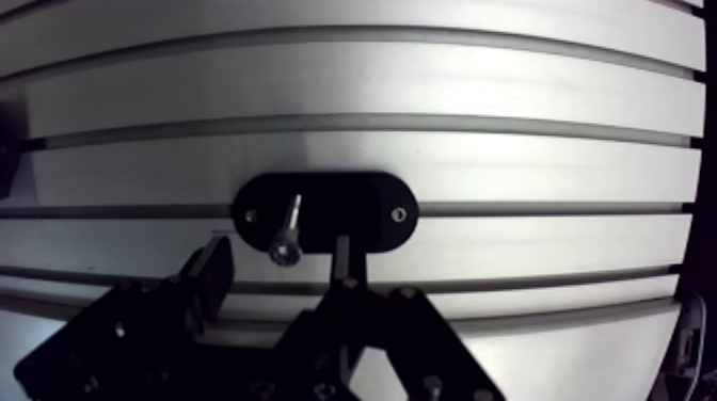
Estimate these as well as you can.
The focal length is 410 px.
> Which is nearer in depth, the spot at (530, 53) or the spot at (637, 307)?
spot at (530, 53)
> Distance of the spot at (158, 108) from the lens? Measure in meters. Just the number.
0.217
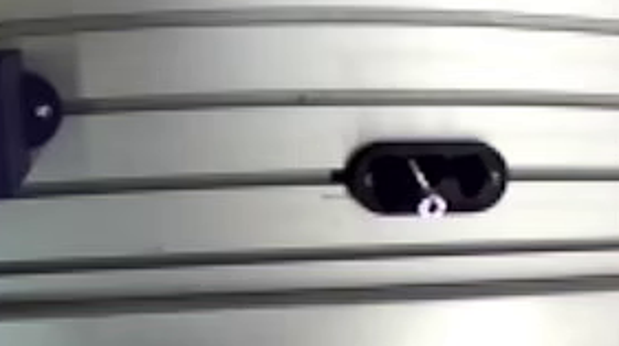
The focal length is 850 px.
> Distance of the spot at (258, 131) from the lens? Measure in meters. Just the number.
0.514
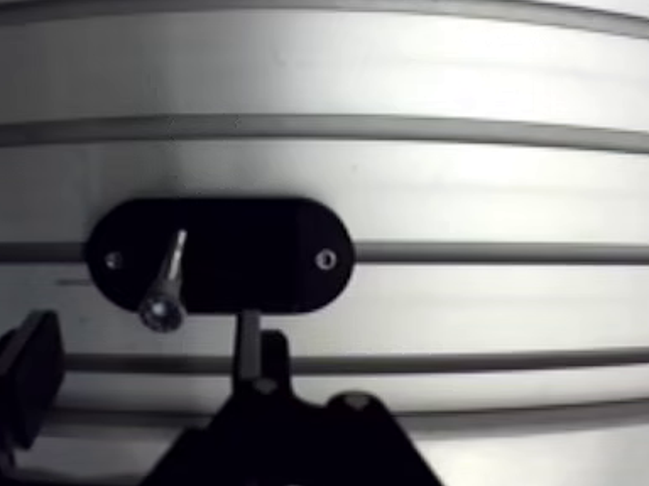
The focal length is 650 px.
> Distance of the spot at (152, 446) from the lens? Measure in meters. Just the number.
0.266
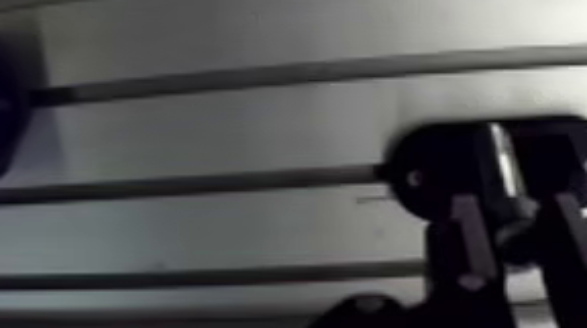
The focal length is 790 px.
> Distance of the spot at (84, 278) from the lens? Measure in meters. Just the number.
0.410
